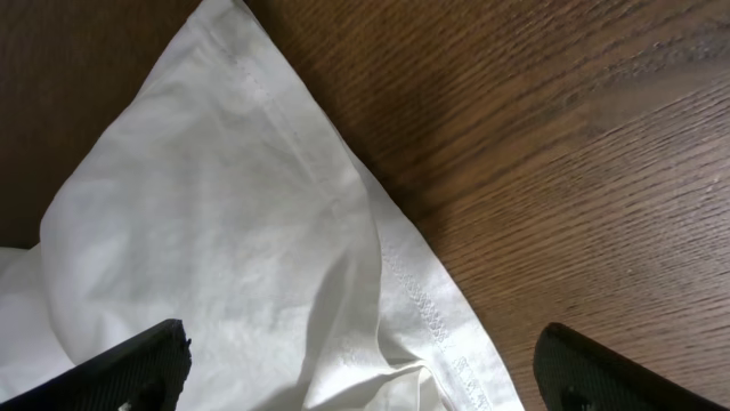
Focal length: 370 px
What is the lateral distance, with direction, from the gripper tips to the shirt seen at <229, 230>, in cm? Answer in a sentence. To line the gripper up with the shirt seen at <229, 230>, it needs to move 5.8 cm to the left.
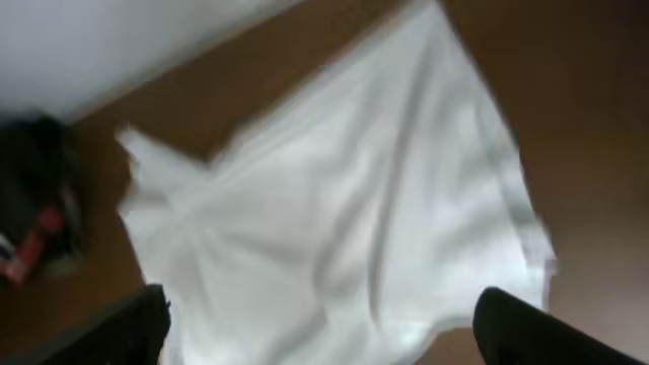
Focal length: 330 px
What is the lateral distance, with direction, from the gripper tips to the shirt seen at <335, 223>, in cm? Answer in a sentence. To line the gripper up with the shirt seen at <335, 223>, it needs to move 1.7 cm to the right.
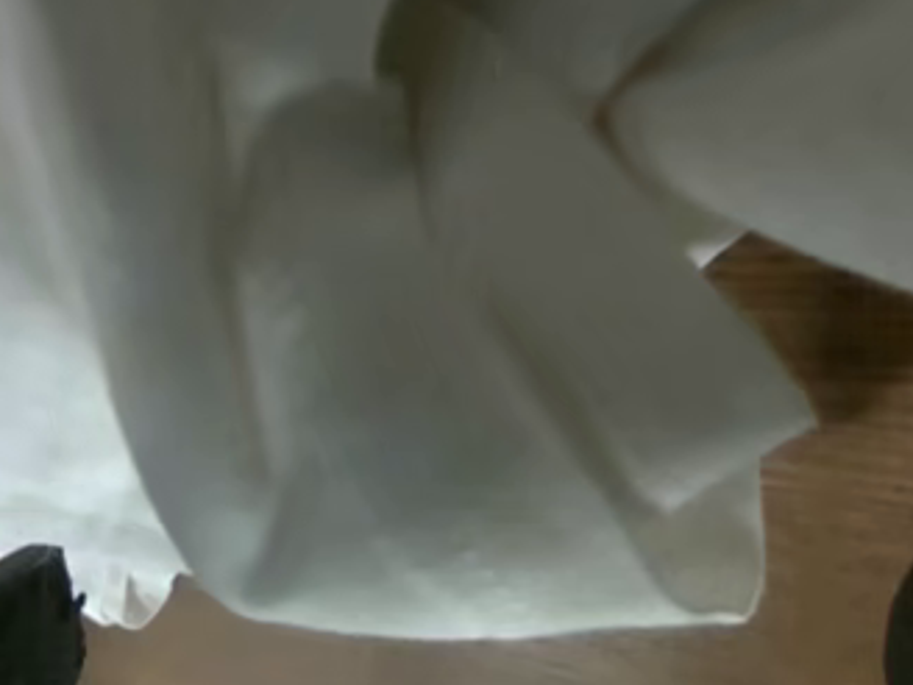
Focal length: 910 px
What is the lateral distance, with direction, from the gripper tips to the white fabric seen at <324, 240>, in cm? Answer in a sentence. To line the gripper up with the white fabric seen at <324, 240>, it needs to move 1.6 cm to the left.
